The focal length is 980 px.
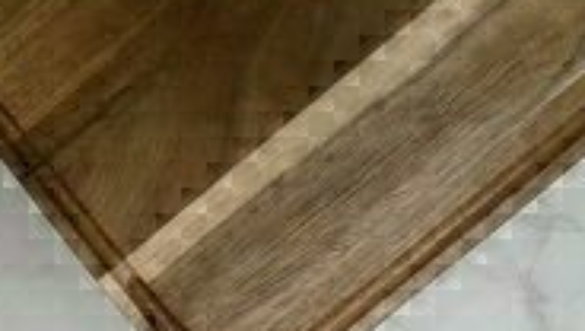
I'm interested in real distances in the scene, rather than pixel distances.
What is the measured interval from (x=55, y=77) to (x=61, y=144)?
3.0cm

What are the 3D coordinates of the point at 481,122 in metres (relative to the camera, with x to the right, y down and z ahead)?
(0.081, -0.019, 0.431)

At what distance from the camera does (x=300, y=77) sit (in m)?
0.430

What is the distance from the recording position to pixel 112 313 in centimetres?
44.3

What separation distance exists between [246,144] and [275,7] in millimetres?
62

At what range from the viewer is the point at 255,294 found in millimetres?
428

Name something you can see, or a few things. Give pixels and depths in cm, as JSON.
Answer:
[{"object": "dark tray", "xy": [316, 71], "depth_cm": 43.0}]

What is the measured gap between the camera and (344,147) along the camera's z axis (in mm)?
430

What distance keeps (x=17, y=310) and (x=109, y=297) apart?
43 mm

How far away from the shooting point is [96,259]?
1.401 feet

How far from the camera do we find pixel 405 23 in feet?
1.415

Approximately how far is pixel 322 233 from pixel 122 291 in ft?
0.295

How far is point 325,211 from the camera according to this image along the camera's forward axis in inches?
16.89

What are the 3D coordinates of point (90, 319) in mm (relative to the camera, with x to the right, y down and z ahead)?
(-91, 69, 443)

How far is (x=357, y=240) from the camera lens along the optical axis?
0.429 m
